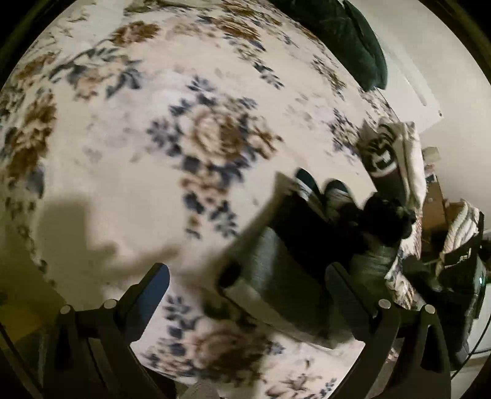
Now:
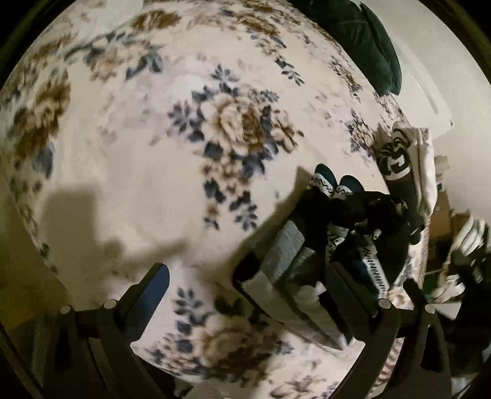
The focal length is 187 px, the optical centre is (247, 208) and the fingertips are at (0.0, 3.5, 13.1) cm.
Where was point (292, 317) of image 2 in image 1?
[278, 319]
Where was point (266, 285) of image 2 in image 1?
[249, 291]
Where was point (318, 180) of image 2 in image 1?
[296, 184]
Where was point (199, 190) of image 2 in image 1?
[179, 202]
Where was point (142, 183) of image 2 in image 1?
[126, 199]
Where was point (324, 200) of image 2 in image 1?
[303, 204]
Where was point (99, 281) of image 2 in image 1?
[95, 291]
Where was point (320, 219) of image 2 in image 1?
[300, 224]
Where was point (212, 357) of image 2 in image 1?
[205, 359]
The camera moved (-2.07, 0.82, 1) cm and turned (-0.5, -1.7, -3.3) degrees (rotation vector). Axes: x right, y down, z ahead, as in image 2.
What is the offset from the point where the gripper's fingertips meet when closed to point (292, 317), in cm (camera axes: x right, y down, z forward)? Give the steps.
Same point in image 1: (278, 319)
Lens distortion: too large to triangulate
Estimated depth ≈ 21.5 cm
Right of the camera ≈ 6.1 cm
Down from the camera ≈ 14.7 cm
Offset = (right, down, depth) − fingertips = (6.1, 14.7, 21.5) − (0.0, 3.5, 13.1) = (6.1, 11.2, 8.4) cm
Between the fingers? no
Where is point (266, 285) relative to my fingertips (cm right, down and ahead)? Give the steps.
Same point in image 1: (249, 291)
Lens distortion: too large to triangulate
Estimated depth ≈ 20.3 cm
Right of the camera ≈ 2.3 cm
Down from the camera ≈ 9.0 cm
Offset = (right, down, depth) − fingertips = (2.3, 9.0, 20.3) − (0.0, 3.5, 13.1) = (2.3, 5.5, 7.2) cm
Between the fingers? no
